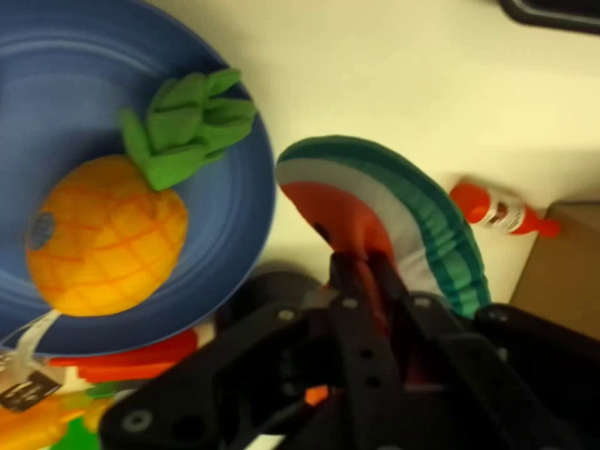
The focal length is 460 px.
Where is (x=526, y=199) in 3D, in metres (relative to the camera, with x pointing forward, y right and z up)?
(0.425, 0.203, 0.023)

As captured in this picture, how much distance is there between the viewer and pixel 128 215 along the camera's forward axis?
24.7 centimetres

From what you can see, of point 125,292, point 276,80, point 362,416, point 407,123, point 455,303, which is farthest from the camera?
point 407,123

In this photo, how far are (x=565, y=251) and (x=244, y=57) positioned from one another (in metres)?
0.324

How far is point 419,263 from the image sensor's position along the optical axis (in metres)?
0.161

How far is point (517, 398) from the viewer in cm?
8.6

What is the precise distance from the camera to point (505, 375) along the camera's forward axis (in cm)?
9.4

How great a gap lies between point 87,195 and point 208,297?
0.395ft

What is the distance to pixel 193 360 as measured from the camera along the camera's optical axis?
0.334ft

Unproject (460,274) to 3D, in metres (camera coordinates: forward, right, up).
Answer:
(0.165, 0.056, -0.018)

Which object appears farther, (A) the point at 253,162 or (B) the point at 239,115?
(A) the point at 253,162

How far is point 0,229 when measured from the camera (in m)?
0.295

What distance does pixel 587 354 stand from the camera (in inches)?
4.24

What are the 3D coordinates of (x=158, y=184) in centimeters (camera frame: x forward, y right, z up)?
(25.6, -8.0, 2.3)

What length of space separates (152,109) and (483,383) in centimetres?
22.4

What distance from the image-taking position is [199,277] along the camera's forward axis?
0.336 m

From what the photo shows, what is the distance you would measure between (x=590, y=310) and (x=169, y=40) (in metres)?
0.386

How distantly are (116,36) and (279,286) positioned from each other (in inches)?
8.08

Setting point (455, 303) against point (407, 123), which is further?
point (407, 123)

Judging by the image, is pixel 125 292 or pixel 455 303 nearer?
pixel 455 303

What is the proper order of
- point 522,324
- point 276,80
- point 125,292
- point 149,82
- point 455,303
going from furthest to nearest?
point 276,80 > point 149,82 > point 125,292 > point 455,303 > point 522,324

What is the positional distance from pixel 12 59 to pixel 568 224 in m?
0.441

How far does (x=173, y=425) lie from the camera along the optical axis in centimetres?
8.4
